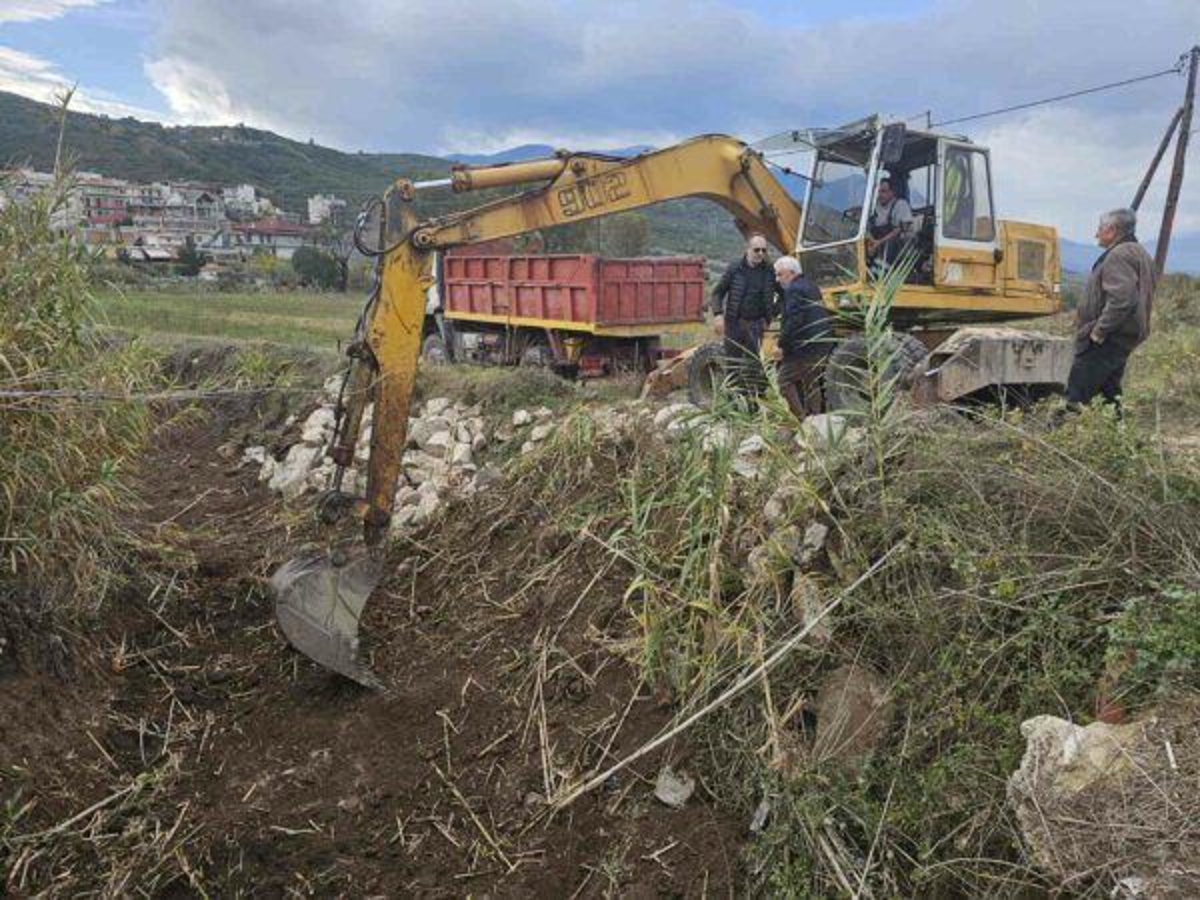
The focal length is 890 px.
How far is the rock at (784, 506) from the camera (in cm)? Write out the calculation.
Edge pixels: (781, 485), (781, 524)
Physical span ≈ 16.6 cm
Span in pixels = 524 - 485 = 39 px
Distance from the camera = focal length · physical span / span in pixels = 890 · 16.6 / 39 = 378.8 cm
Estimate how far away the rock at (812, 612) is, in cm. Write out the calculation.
Edge pixels: (805, 574), (819, 643)
Physical span ≈ 27.0 cm
Span in pixels = √((819 - 805)² + (643 - 574)²) = 70 px
Distance from the camera = focal length · physical span / span in pixels = 890 · 27.0 / 70 = 343.3 cm
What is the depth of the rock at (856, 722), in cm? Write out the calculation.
Edge pixels: (852, 663), (852, 768)
Physical span ≈ 36.8 cm
Span in pixels = 768 - 663 = 105 px
Distance from the camera = focal length · physical span / span in pixels = 890 · 36.8 / 105 = 311.9 cm
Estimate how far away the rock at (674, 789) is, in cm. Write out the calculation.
Edge pixels: (655, 780), (692, 795)
Physical span ≈ 14.7 cm
Span in pixels = √((692 - 655)² + (795 - 780)²) = 40 px
Distance from the camera = focal length · physical span / span in pixels = 890 · 14.7 / 40 = 327.1 cm
